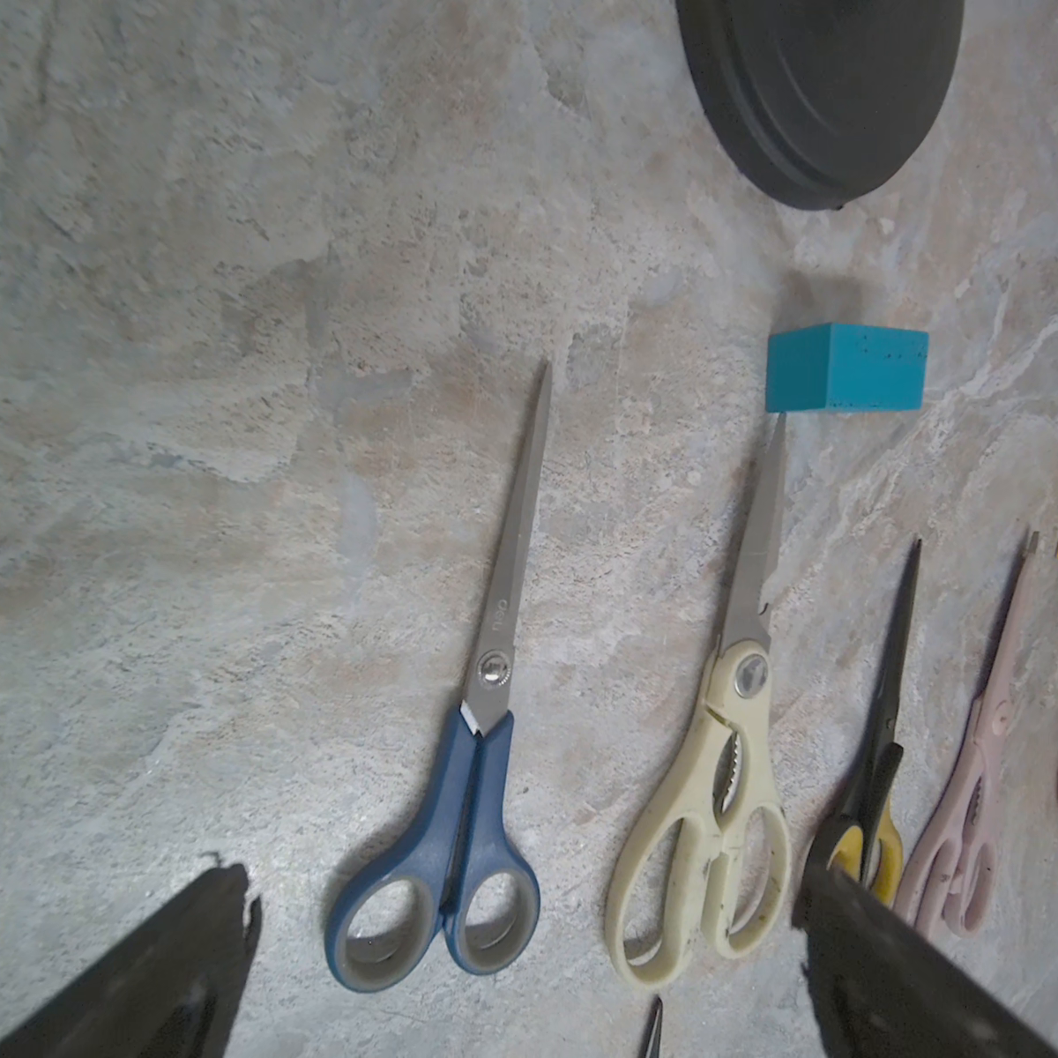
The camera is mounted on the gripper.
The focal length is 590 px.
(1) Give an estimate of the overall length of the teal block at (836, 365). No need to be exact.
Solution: A ruler laid along the teal block at (836, 365) would read about 5 cm.
